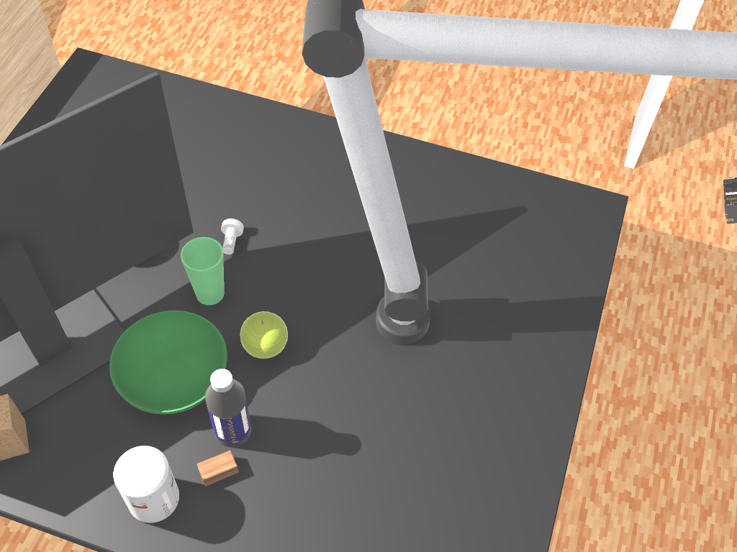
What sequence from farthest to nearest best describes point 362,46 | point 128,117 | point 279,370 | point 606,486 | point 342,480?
point 606,486 > point 279,370 > point 342,480 > point 128,117 > point 362,46

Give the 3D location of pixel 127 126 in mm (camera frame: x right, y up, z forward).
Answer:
(-326, 203, 1214)

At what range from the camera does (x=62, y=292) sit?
136.3 centimetres

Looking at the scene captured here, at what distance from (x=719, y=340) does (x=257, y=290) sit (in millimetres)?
1593

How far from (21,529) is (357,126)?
5.293 feet

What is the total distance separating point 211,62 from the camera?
313.7cm

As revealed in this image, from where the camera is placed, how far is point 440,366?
144.2cm

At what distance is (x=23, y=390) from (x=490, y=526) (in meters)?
0.739

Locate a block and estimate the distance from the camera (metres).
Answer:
(217,468), 1.305 metres

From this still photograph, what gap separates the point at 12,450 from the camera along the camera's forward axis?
1315 mm

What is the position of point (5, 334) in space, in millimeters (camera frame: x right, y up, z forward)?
(-545, -88, 1343)

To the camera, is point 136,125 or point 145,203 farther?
point 145,203

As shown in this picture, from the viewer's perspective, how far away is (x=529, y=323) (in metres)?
1.493

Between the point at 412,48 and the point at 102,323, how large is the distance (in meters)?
0.755

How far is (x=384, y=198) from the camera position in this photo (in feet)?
3.880

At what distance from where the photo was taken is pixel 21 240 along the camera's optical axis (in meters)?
1.231

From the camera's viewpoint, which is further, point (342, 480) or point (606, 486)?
point (606, 486)

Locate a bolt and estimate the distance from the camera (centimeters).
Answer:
[231,233], 154.3 centimeters

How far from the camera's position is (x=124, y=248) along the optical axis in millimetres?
1386
